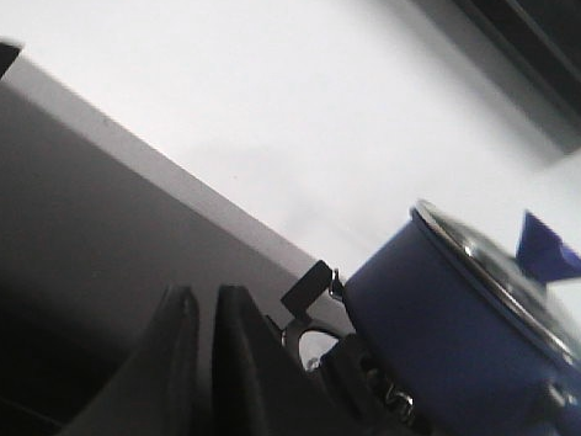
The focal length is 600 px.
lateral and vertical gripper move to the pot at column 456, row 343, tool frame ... right: 15 centimeters, down: 16 centimeters
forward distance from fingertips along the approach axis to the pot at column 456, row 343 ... 20 centimeters
